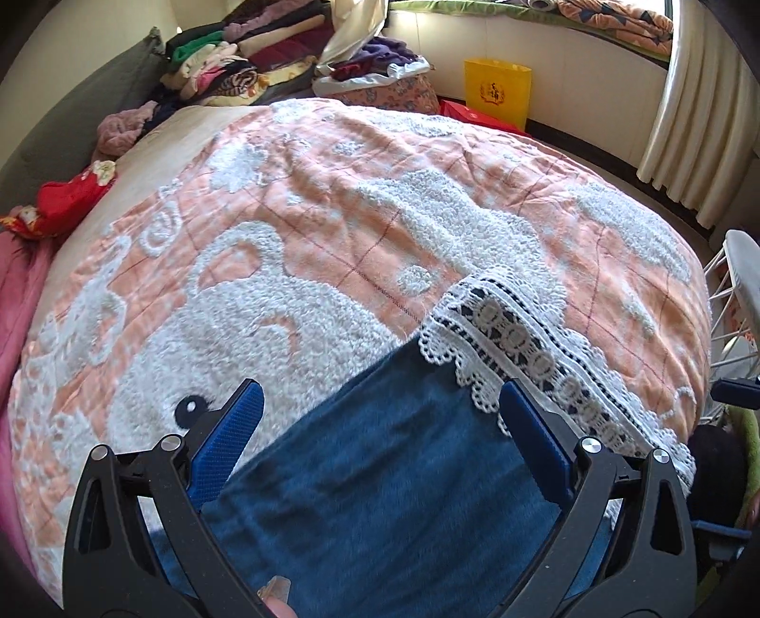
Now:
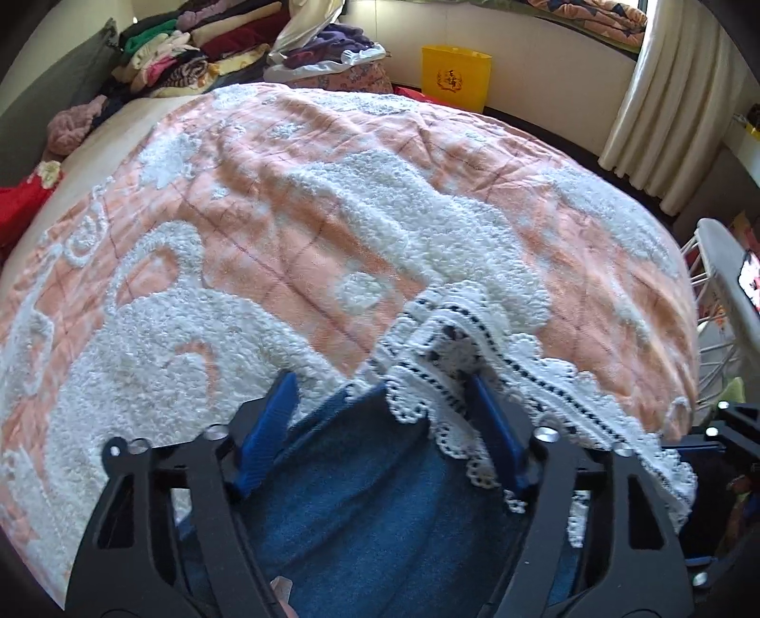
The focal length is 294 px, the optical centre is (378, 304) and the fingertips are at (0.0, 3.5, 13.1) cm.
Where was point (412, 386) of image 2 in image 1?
[443, 336]
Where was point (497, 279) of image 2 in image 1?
[524, 275]
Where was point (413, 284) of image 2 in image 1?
[457, 275]
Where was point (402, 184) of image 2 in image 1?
[449, 199]
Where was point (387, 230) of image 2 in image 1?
[437, 234]
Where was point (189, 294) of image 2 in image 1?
[272, 280]
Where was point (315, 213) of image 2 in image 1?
[380, 219]
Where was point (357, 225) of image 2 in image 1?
[414, 229]
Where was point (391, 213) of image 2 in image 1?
[441, 222]
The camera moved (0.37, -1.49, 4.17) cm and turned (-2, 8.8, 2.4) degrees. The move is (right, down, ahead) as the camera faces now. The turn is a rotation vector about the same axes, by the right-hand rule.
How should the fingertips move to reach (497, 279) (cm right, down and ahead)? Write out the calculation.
In image 1: (524, 275)
Lens distortion: too large to triangulate
Depth by eye ≈ 14.3 cm
Right of the camera ≈ 6.2 cm
Down from the camera ≈ -1.3 cm
Offset = (right, down, depth) − fingertips = (6.2, -1.3, 14.3) − (0.0, 3.5, 13.1) = (6.2, -4.8, 1.2) cm
Between the fingers? no
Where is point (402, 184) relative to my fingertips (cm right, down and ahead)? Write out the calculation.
In image 1: (449, 199)
Lens distortion: small
Without the rotation = (449, 199) rotated by (2, -8.8, -2.4) degrees = (399, 188)
Parallax in y = 188 − 184 = 4 px, too small to triangulate
Depth by eye ≈ 17.7 cm
Right of the camera ≈ 1.5 cm
Down from the camera ≈ -7.7 cm
Offset = (right, down, depth) − fingertips = (1.5, -7.7, 17.7) − (0.0, 3.5, 13.1) = (1.5, -11.2, 4.6) cm
Between the fingers? no
